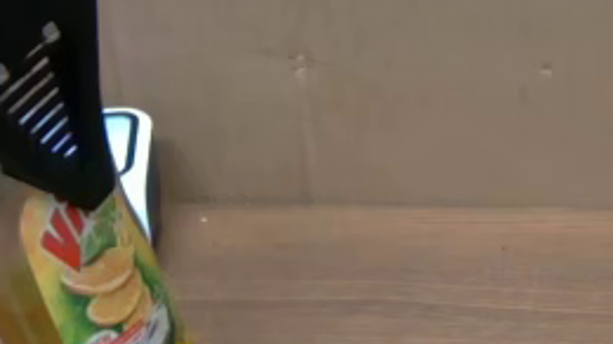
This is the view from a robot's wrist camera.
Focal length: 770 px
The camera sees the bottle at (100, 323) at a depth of 11.3 inches.
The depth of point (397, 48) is 23.4 inches.
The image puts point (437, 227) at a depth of 23.3 inches.
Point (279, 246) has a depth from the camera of 23.2 inches.
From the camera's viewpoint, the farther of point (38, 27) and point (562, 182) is point (562, 182).
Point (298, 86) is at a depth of 24.8 inches.
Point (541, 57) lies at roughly 22.2 inches from the camera.
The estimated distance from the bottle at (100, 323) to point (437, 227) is 13.8 inches.
